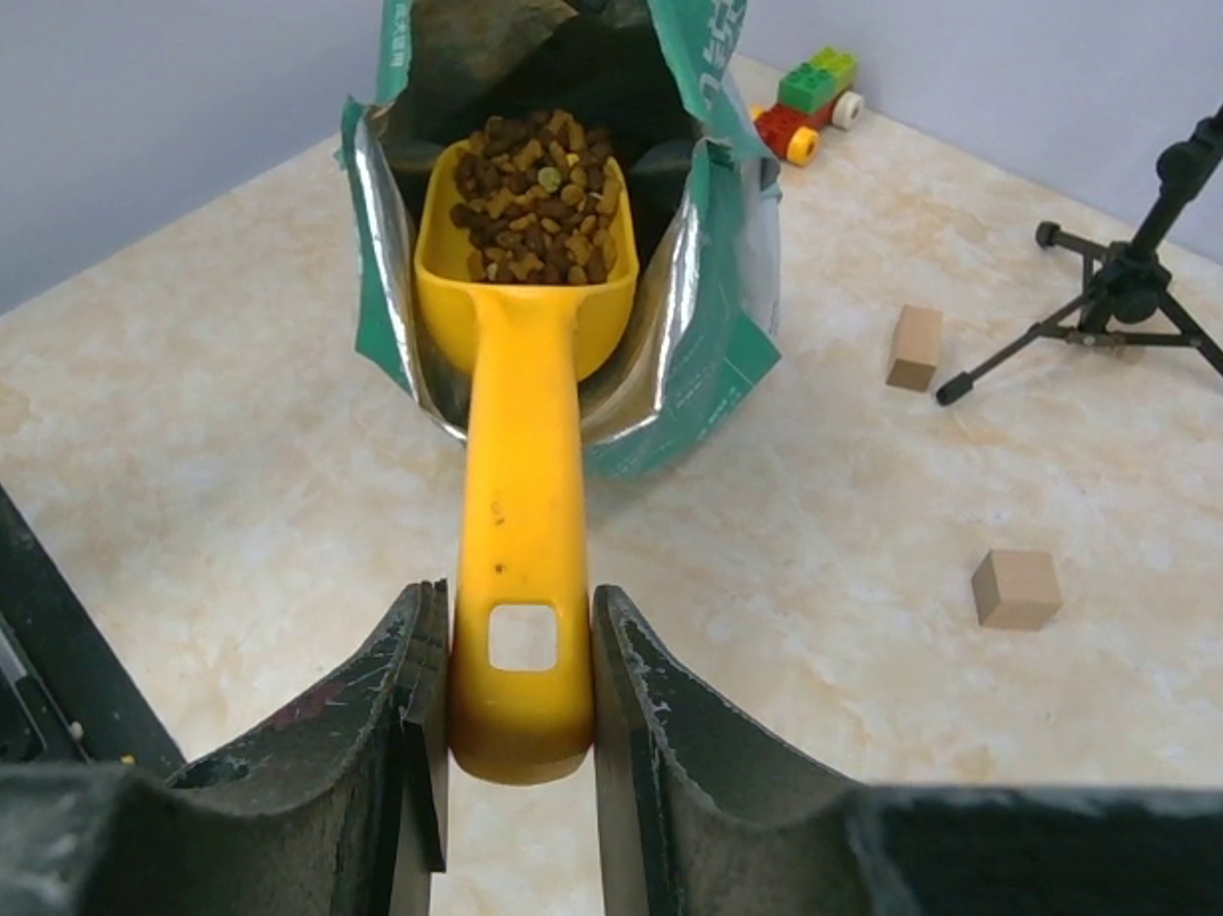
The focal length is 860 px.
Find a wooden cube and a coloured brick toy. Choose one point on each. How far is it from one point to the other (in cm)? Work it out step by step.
Wooden cube: pixel (1018, 592), depth ≈ 42.6 cm
Coloured brick toy: pixel (817, 104), depth ≈ 67.3 cm
Gap across the image ≈ 35.3 cm
Depth gap = 67.3 - 42.6 = 24.7 cm
Straight-line distance = sqrt(gap across the image^2 + depth gap^2) = sqrt(35.3^2 + 24.7^2) = 43.1 cm
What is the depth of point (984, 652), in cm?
44.0
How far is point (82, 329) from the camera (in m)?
0.627
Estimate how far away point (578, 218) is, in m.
0.228
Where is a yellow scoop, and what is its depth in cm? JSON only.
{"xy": [530, 337], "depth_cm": 17.9}
